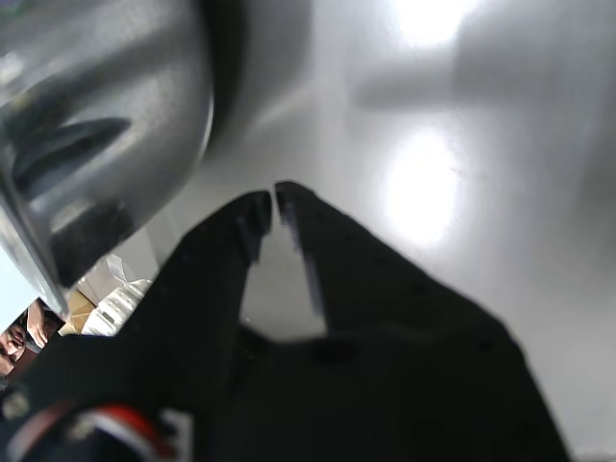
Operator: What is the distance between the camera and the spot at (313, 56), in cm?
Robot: 12.9 cm
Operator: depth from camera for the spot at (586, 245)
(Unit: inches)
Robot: 4.3 in
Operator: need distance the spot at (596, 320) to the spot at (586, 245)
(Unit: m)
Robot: 0.037 m
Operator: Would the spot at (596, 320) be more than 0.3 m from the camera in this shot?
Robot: no
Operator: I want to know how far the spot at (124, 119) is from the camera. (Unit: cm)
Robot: 11.2 cm
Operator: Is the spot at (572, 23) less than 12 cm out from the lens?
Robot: yes
